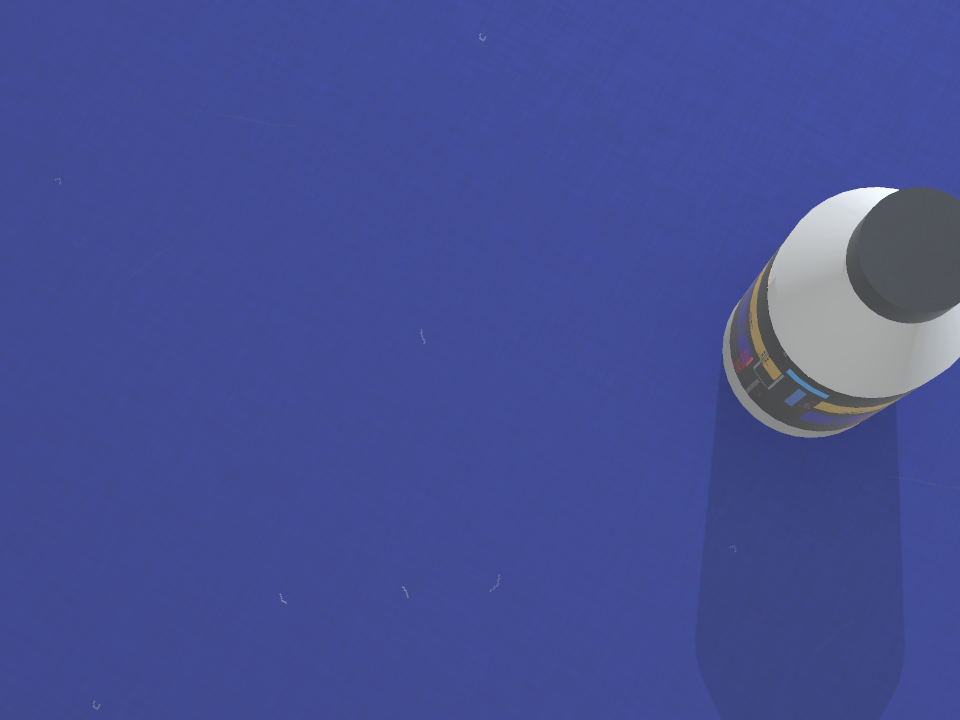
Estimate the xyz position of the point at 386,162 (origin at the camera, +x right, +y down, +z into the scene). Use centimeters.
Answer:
(-3.0, -6.2, 53.3)

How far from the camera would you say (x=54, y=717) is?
0.503 meters

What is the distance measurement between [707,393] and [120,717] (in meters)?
0.203

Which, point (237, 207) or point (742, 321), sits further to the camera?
point (237, 207)

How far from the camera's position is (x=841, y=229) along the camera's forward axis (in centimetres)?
41.6

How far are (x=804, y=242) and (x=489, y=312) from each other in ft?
0.417

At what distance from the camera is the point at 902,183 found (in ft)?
1.750

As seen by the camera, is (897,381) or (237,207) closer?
(897,381)

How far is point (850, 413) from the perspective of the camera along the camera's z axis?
0.468m

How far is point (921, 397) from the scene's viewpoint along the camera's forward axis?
521 mm

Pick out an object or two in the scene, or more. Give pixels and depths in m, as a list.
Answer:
- bottle (849, 311): 0.411 m

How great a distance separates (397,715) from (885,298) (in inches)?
8.00

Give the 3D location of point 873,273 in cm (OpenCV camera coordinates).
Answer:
(9.1, -2.0, 39.1)

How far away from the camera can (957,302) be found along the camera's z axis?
0.390m

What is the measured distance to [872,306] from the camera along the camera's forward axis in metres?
0.400

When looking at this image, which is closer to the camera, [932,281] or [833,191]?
[932,281]

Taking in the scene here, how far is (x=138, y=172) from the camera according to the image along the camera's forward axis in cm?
53.2

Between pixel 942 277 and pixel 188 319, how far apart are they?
0.238 m
